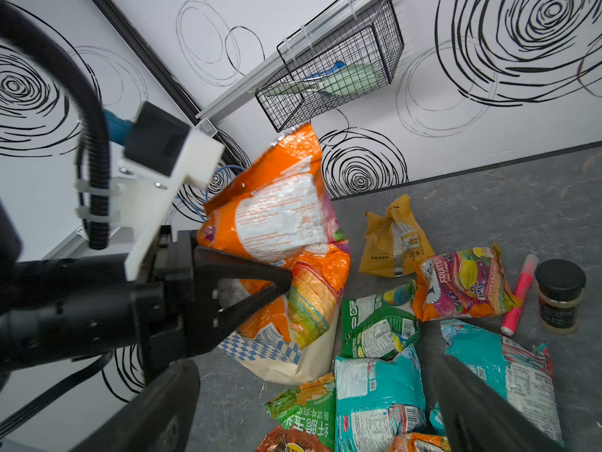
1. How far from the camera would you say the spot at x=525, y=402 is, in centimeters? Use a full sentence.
The distance between the lens and the spot at x=525, y=402 is 26.2cm.
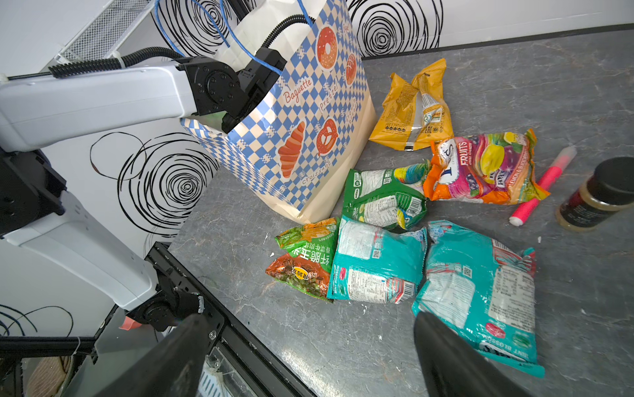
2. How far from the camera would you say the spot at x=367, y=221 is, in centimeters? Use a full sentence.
The distance between the lens and the spot at x=367, y=221 is 38.3cm.
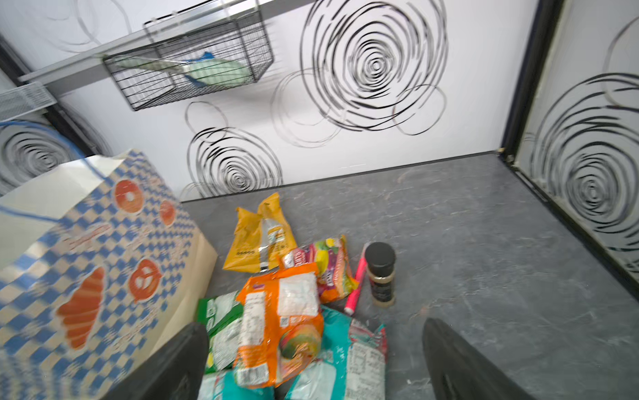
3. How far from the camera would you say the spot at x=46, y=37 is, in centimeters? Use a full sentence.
The distance between the lens and the spot at x=46, y=37 is 55.5cm.
